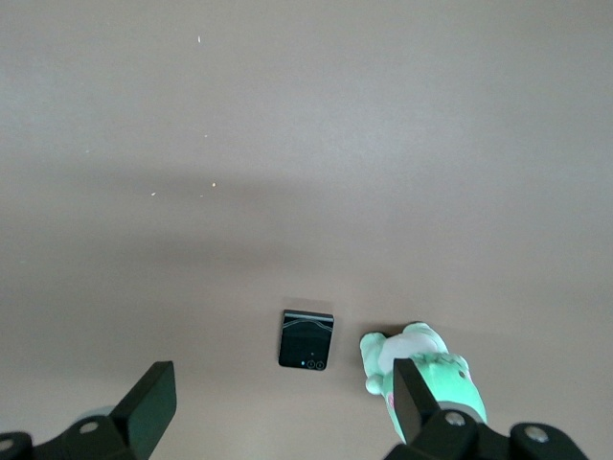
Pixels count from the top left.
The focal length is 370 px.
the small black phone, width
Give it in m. The small black phone: about 0.069 meters.
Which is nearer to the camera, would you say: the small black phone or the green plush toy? The green plush toy is closer.
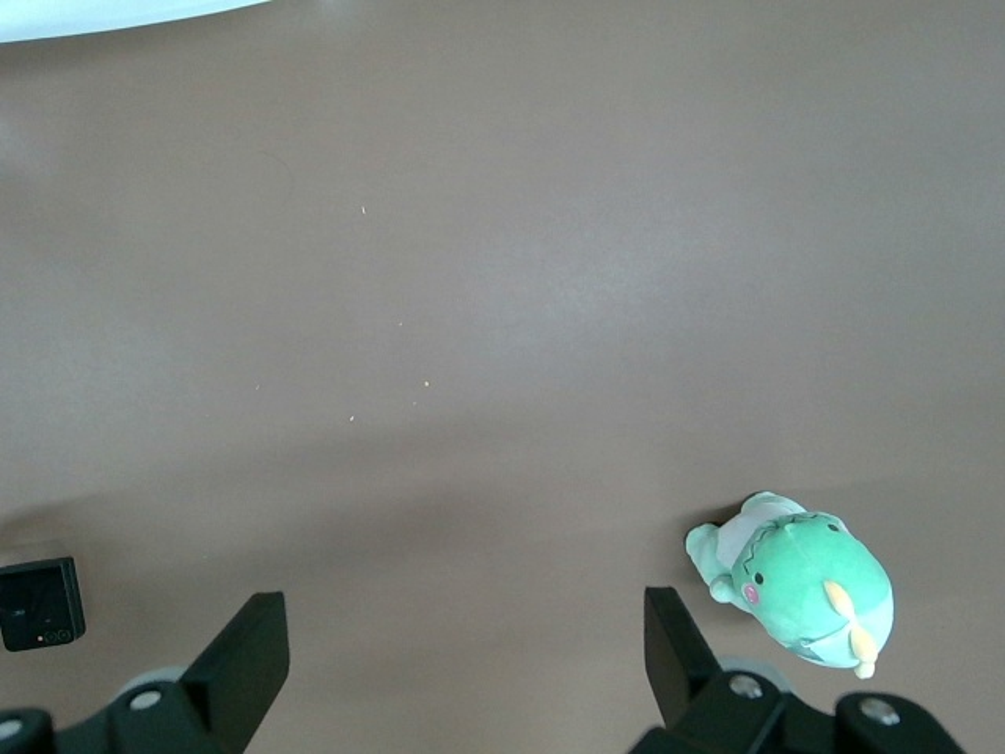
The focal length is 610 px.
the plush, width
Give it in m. The plush: about 0.098 meters.
